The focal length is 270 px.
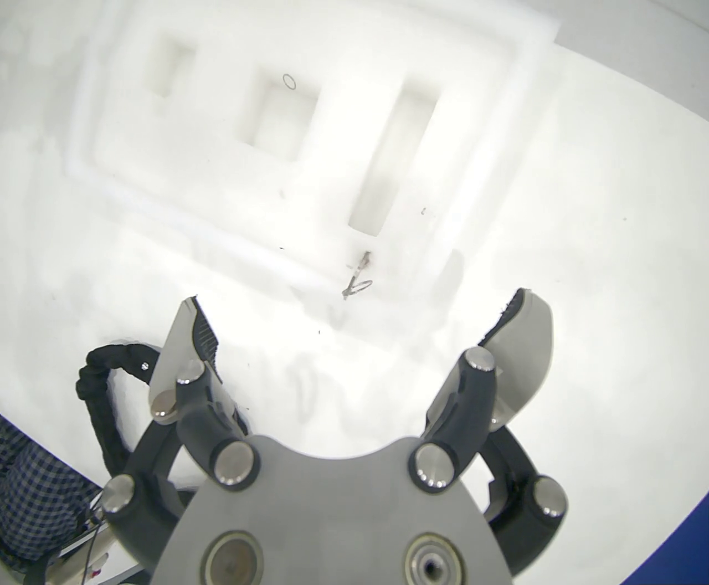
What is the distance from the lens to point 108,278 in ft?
0.839

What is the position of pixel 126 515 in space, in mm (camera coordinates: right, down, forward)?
(-54, 58, 59)

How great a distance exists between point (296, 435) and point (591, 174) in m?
0.329

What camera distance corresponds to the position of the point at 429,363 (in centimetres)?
22.0

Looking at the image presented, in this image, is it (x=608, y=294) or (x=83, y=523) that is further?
(x=83, y=523)

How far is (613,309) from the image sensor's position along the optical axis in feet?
0.622

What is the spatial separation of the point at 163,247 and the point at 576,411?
389 millimetres

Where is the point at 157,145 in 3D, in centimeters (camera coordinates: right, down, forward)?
(-14.2, -10.4, 19.3)

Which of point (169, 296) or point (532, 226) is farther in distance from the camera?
point (169, 296)

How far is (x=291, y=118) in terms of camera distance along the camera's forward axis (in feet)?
0.590

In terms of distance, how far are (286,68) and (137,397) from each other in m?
0.345

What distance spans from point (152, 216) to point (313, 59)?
0.587 feet

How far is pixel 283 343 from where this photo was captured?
0.238 metres

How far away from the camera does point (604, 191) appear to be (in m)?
0.179

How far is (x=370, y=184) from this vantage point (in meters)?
0.178

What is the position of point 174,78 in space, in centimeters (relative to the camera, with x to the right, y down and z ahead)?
(-12.5, -15.0, 18.3)

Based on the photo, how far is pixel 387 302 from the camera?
0.599 ft

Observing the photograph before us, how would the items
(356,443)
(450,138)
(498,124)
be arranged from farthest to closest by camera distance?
1. (356,443)
2. (498,124)
3. (450,138)

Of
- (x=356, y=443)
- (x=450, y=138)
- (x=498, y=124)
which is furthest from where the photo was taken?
(x=356, y=443)

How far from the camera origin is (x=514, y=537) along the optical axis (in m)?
0.057

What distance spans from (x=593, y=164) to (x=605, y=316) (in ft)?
0.378

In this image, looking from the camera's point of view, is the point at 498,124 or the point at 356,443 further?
the point at 356,443

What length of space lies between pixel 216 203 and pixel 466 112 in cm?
18.0
